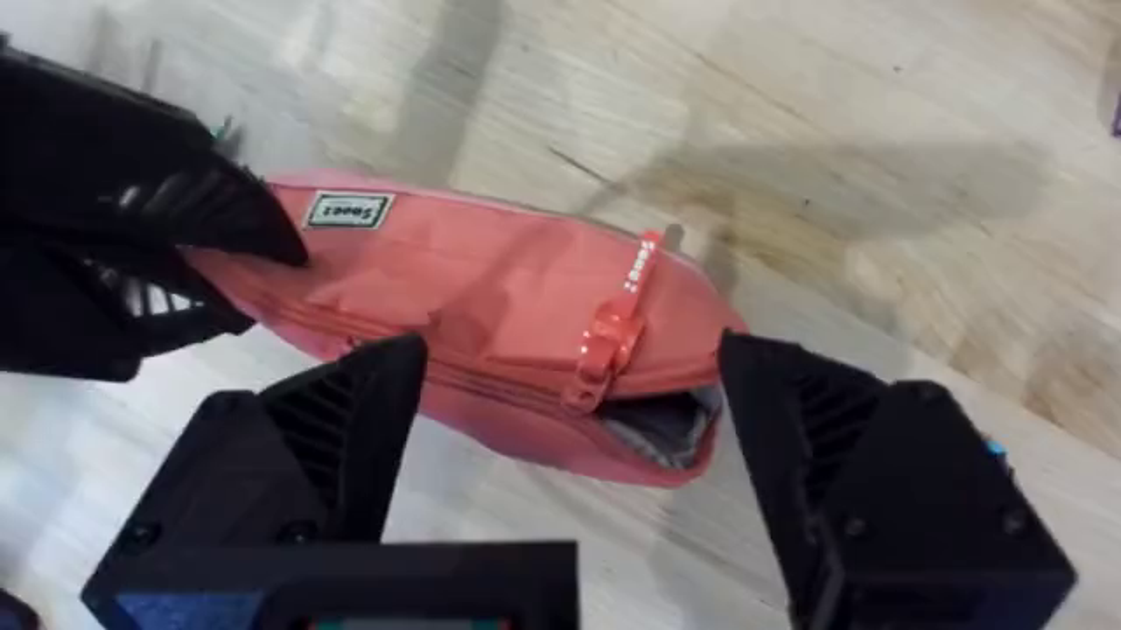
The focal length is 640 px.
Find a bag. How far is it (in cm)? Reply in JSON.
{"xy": [570, 317], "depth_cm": 23.6}
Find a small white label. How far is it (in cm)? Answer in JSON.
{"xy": [340, 209], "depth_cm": 26.2}
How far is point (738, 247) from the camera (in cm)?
28.5
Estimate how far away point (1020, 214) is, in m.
0.265
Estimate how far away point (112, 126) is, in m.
0.182
